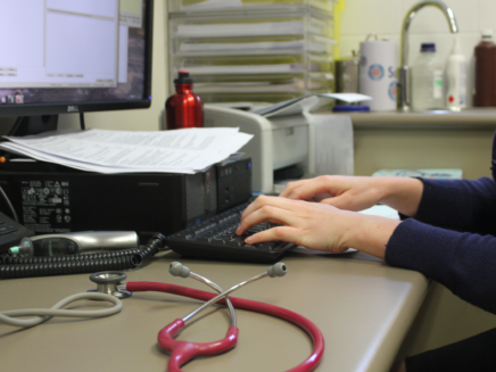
Query: Give the depth of the desktop computer tower relative to the camera. Measure in cm. Don't use digits.
Result: One hundred sixteen centimetres.
Query: I want the one farther from the camera, the black keyboard or the printed document at (x=131, y=148).
Result: The printed document.
Query: Depth estimate for the plastic bottle on counter at (x=486, y=72), please. Measure in cm. Don't use digits.
Result: Two hundred four centimetres.
